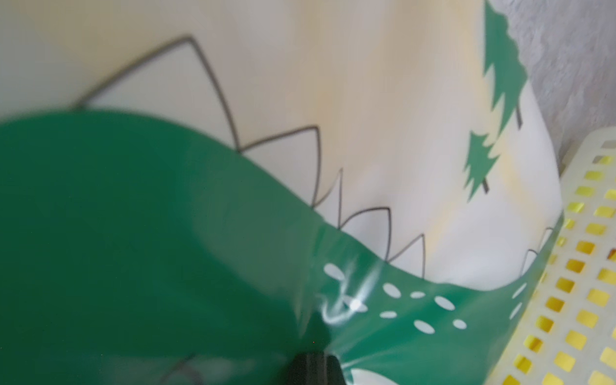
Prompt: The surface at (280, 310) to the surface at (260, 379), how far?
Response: 1.9 centimeters

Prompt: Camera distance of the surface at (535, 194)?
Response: 14.7 centimeters

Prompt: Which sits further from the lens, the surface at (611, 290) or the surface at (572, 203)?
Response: the surface at (572, 203)

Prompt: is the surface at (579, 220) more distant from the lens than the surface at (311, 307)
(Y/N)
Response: Y

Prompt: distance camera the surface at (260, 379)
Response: 9.4 centimeters

